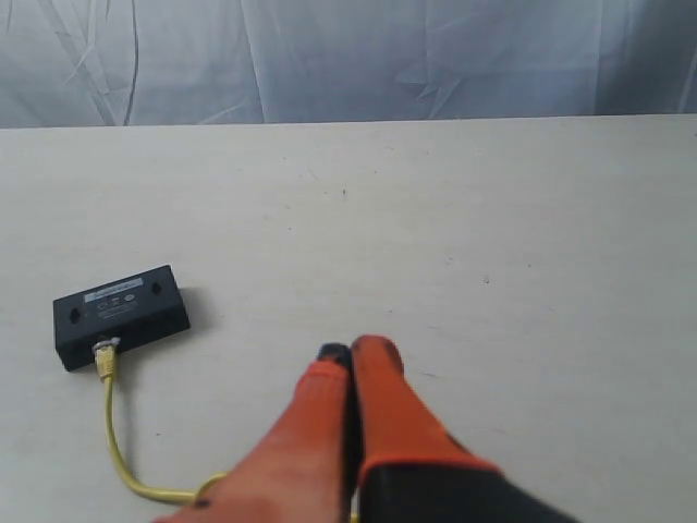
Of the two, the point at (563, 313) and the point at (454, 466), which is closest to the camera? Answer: point at (454, 466)
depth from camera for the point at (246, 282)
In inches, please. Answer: 17.0
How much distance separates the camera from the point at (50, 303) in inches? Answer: 16.7
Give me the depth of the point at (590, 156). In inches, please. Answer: 22.6
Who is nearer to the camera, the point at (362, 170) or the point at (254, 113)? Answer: point at (362, 170)
